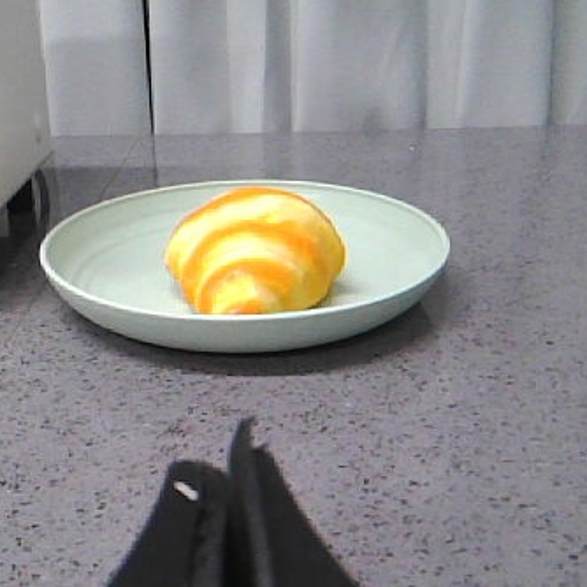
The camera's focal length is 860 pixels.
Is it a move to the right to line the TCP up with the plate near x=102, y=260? no
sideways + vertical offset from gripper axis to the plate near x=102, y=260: Left: 6.0 cm, then down: 7.5 cm.
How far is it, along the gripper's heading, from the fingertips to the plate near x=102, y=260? Approx. 33.0 cm.
